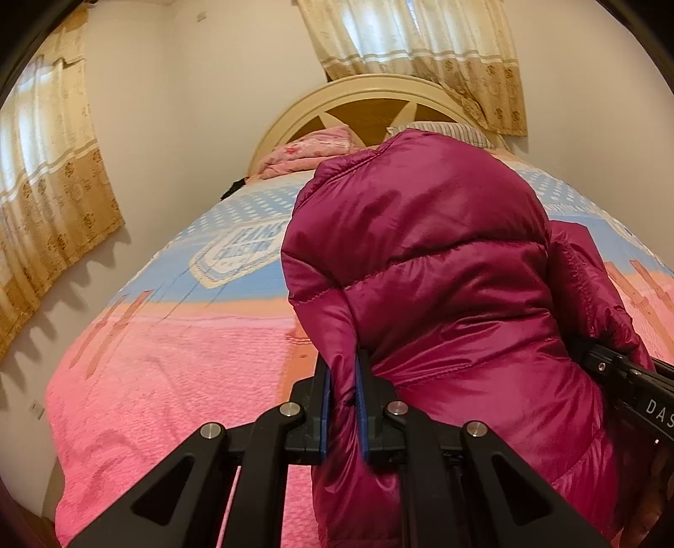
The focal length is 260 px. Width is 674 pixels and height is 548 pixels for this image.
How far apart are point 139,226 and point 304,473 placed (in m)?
1.83

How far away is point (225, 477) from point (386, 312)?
0.293ft

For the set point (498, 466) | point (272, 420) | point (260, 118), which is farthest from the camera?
point (260, 118)

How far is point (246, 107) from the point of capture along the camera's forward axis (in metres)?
1.52

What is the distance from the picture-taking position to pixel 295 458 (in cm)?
6.3

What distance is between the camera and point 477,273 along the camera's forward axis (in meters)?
0.10

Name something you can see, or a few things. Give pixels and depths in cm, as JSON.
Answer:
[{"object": "magenta puffer jacket", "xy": [442, 269], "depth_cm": 10.3}, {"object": "folded pink blanket", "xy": [311, 152], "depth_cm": 125.8}, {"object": "cream headboard", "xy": [379, 88], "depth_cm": 130.4}]

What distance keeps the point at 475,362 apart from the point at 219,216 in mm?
1032

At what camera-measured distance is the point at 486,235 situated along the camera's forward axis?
0.339 feet

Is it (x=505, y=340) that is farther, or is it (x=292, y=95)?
(x=292, y=95)

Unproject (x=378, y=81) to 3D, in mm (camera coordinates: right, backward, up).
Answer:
(249, -1275, 1362)

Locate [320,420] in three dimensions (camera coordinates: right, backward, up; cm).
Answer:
(-0.6, -7.3, -4.1)

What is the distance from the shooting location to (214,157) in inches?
70.25

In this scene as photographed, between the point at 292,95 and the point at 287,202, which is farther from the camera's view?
the point at 292,95

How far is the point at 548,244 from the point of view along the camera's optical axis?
114 millimetres

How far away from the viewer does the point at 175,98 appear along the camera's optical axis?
4.535 ft

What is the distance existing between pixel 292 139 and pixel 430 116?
0.97 metres

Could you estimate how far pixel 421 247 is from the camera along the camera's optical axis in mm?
106
